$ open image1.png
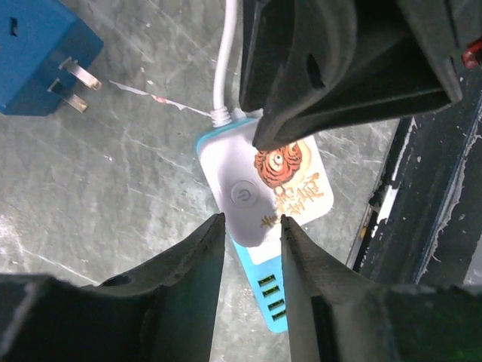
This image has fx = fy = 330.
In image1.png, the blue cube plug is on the left.
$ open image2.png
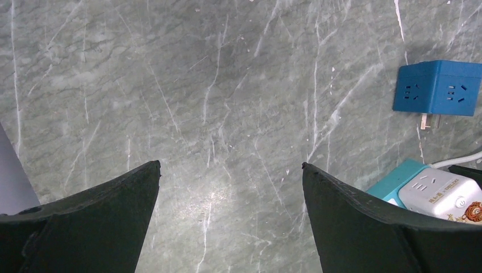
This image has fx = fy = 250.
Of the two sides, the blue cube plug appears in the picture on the right.
